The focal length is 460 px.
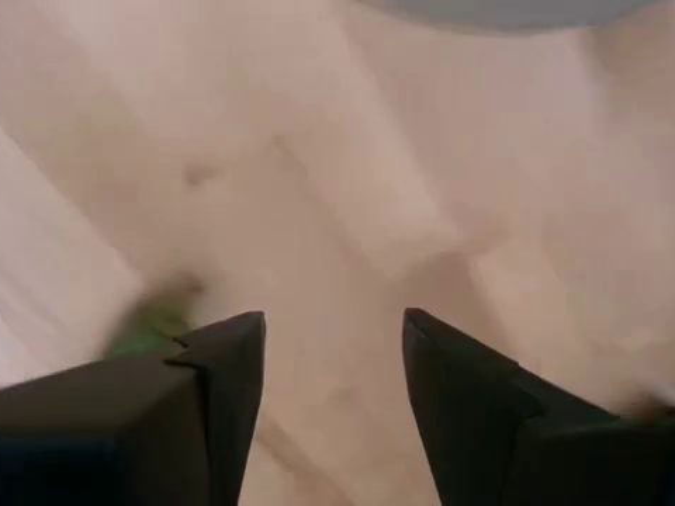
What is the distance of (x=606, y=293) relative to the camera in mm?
298

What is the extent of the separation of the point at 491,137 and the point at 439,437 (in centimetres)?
18.8

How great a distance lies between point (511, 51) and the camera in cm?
22.4

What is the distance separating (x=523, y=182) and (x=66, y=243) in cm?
23.9

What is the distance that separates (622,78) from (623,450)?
9.86 inches

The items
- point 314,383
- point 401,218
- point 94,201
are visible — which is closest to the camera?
point 94,201

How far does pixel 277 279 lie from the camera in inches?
9.66

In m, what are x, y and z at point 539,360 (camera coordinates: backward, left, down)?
(-0.310, -0.131, 0.070)

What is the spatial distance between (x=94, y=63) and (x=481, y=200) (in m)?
0.200

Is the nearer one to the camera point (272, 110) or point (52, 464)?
point (52, 464)

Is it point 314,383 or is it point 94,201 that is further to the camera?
point 314,383

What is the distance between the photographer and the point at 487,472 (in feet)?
0.230

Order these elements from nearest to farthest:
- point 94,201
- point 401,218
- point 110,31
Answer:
1. point 110,31
2. point 94,201
3. point 401,218

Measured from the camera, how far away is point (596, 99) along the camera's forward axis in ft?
0.795

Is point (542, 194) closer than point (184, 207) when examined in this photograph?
No

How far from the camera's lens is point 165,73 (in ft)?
0.634

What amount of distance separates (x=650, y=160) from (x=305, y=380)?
0.230 meters

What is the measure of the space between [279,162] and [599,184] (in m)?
0.179

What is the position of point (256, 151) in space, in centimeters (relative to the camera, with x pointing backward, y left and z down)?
(-21.6, 3.9, -4.9)

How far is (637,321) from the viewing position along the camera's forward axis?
0.314 m

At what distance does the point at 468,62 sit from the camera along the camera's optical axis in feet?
0.726

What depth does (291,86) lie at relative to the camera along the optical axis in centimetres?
20.8

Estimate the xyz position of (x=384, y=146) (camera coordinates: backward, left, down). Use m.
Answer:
(-0.229, -0.023, -0.053)
